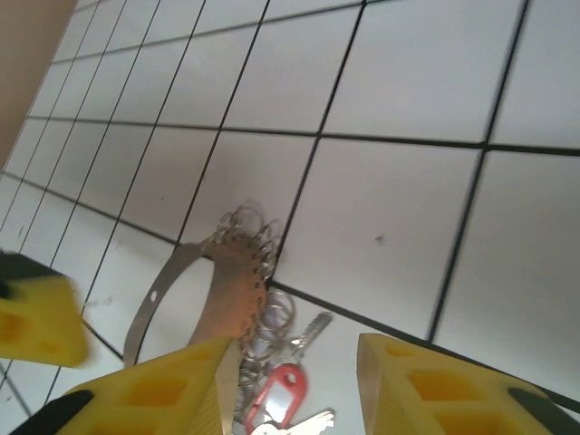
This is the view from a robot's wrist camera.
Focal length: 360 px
sensor-to-surface at x=413, y=190 distance: 19 centimetres
Euclidean distance the surface at x=512, y=169 to the red tag @ x=276, y=399: 17 centimetres
estimated 3D distance, the surface at x=17, y=139 to the surface at x=413, y=190: 67 centimetres
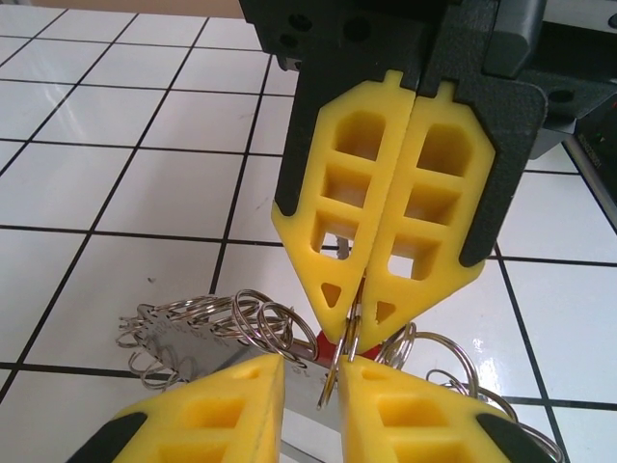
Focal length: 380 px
sensor-to-white tiled table @ x=116, y=193 distance: 31 centimetres
Euclidean distance the surface at x=147, y=303 to the white tiled table @ x=116, y=193: 11 centimetres
estimated 3D distance, the surface at x=567, y=395 to the surface at x=572, y=108: 18 centimetres
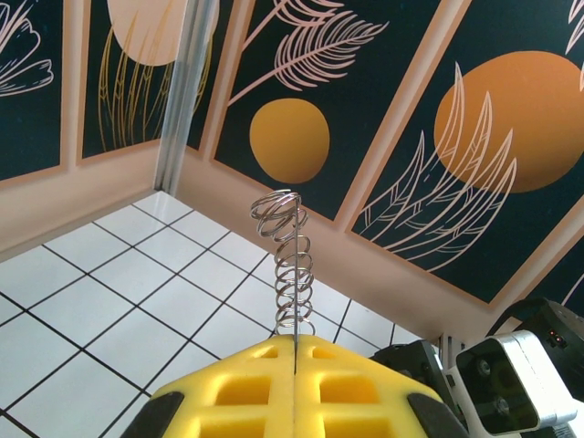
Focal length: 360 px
sensor-to-surface at x=351, y=331 distance: 68 centimetres
Euclidean distance the surface at x=453, y=119 to the surface at x=351, y=331: 42 centimetres
estimated 3D distance, the surface at x=423, y=213 to the surface at x=132, y=255: 55 centimetres
